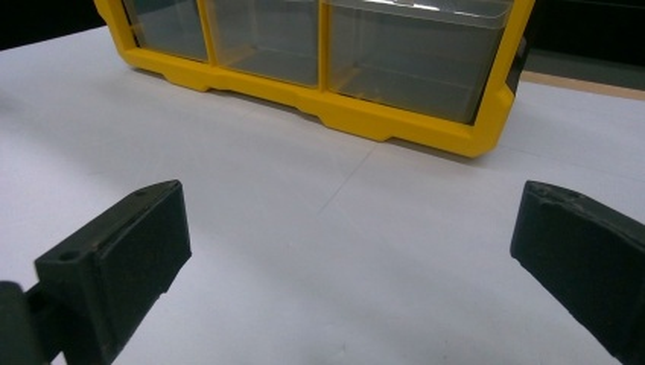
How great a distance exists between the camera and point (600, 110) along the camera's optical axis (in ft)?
0.986

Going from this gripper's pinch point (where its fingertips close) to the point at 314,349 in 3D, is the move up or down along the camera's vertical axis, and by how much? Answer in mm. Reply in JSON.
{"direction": "down", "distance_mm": 64}

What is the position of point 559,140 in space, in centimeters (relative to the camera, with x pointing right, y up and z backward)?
(18.8, 3.3, -26.0)

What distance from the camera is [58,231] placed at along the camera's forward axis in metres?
0.187

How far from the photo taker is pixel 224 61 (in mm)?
307

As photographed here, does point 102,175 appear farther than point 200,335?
Yes

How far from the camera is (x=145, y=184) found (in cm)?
22.0

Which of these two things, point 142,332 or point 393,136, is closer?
point 142,332

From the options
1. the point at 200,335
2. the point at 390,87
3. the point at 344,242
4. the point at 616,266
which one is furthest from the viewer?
the point at 390,87

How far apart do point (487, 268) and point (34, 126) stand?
0.359 m

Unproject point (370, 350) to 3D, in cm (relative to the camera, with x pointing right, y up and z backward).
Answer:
(2.0, -7.0, -13.8)

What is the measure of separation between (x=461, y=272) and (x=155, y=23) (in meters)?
0.349

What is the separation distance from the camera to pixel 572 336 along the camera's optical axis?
142 mm

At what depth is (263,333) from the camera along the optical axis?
0.143 meters

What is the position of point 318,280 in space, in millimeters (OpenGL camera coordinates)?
(-2, -49, -164)

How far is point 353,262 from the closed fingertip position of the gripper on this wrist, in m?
0.070

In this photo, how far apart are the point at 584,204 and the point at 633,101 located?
350mm

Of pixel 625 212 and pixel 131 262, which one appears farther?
pixel 625 212

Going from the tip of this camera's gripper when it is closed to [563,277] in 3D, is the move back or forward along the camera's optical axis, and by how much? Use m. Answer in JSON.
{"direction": "back", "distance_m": 0.037}

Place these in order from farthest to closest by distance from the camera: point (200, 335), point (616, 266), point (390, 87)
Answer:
1. point (390, 87)
2. point (200, 335)
3. point (616, 266)

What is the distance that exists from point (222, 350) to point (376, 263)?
82mm

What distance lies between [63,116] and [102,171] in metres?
0.111

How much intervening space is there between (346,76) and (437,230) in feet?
0.443

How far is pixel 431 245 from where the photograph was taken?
0.592ft

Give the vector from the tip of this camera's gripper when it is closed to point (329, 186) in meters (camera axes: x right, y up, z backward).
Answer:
(-0.004, 0.004, -0.107)

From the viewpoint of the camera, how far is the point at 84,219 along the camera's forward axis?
19.5 centimetres

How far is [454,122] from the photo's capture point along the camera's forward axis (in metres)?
0.229
